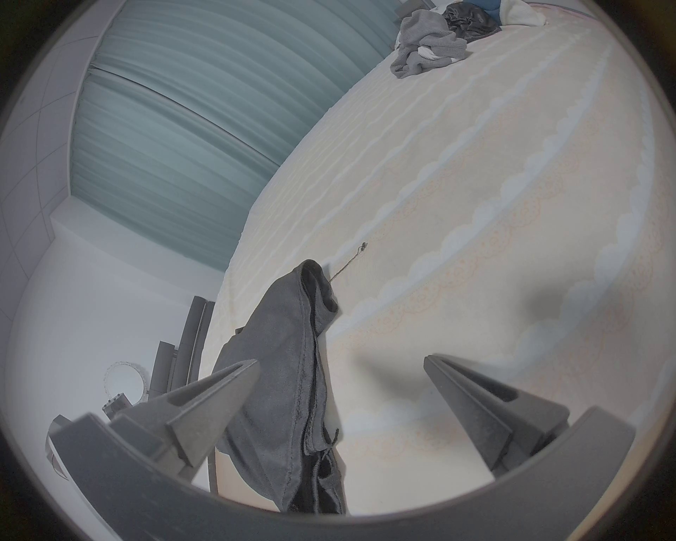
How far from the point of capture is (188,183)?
4.216ft

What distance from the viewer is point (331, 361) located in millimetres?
142

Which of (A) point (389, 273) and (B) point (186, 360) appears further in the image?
(B) point (186, 360)

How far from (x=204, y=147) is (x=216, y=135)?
5.67 inches

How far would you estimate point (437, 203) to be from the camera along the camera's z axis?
127 millimetres

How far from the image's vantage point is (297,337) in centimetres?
16.2

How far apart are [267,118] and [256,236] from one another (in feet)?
3.733

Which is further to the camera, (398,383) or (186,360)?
(186,360)

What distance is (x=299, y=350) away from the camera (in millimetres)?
153

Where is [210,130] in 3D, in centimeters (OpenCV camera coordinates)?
(-98.6, -109.3, 100.9)

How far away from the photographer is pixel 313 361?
143mm

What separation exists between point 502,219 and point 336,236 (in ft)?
0.527

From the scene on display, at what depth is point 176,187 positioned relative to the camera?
1.275 metres

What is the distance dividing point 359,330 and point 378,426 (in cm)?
6.9

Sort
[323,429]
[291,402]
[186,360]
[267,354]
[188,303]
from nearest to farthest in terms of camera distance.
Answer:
[323,429], [291,402], [267,354], [186,360], [188,303]

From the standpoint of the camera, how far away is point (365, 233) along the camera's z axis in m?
0.175

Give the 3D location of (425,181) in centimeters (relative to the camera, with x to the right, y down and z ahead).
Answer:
(7.8, -8.0, 14.4)

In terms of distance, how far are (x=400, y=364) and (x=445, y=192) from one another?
13.0 cm

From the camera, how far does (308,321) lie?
16.1 cm

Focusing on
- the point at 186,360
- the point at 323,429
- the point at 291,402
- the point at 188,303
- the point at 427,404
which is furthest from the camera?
the point at 188,303

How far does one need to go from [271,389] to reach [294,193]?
16.79 inches

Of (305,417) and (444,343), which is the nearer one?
(444,343)

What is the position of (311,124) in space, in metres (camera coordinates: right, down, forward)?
(-0.196, -1.103, 1.141)
